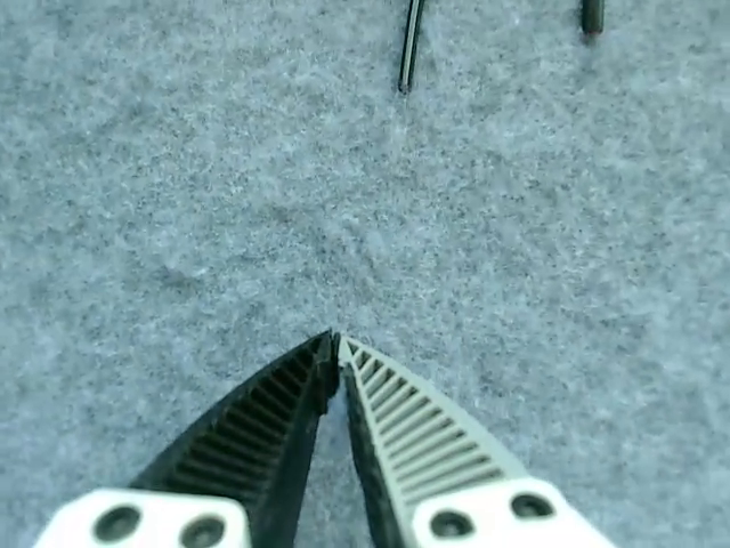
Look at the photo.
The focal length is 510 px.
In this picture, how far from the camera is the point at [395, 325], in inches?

5.4 inches.

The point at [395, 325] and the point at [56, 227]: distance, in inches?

4.0 inches.

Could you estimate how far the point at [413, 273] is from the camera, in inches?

5.5 inches.

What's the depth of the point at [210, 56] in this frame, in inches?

6.0 inches.

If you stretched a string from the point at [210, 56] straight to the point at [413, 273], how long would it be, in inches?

3.5 inches.

